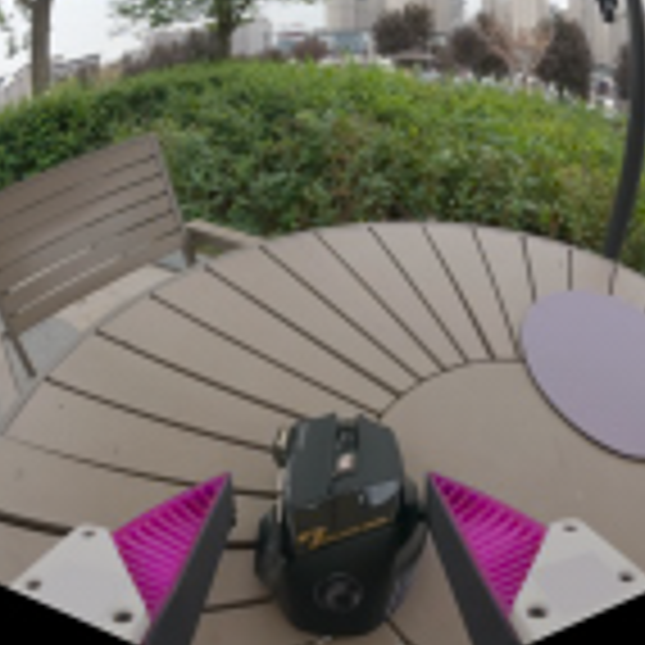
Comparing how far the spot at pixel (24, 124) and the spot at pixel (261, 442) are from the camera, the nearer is the spot at pixel (261, 442).
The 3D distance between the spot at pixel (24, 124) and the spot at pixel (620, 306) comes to 3.428 m.
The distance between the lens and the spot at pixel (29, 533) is 0.170 m.
